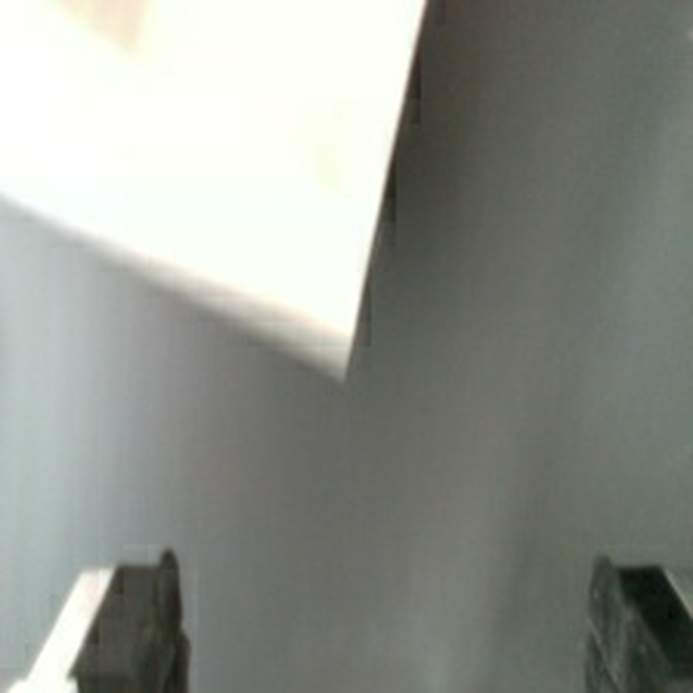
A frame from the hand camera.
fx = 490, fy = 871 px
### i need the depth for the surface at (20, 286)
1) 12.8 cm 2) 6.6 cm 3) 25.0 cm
1)

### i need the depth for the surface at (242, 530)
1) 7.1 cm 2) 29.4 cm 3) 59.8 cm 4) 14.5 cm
4)

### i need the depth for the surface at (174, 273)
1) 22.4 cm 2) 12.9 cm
2)

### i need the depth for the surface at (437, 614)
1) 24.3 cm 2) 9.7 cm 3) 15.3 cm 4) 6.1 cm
3)

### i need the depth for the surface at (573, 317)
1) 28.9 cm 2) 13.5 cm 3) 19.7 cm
2)

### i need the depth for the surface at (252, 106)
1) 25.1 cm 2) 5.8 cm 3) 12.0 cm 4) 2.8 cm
3)

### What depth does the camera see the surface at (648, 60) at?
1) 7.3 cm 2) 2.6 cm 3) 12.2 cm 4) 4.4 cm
3)

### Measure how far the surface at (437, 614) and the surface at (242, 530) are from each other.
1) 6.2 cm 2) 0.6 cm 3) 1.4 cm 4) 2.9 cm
1)

